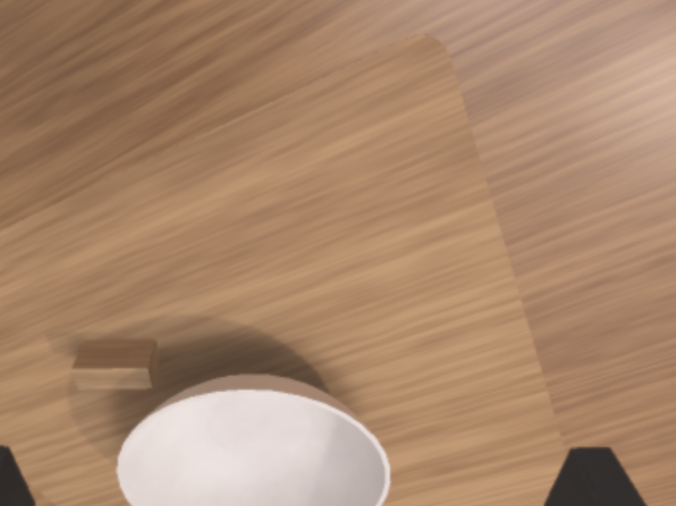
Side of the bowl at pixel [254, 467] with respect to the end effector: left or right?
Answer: Left
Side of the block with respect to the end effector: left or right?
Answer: Left
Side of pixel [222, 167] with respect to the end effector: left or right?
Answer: Left
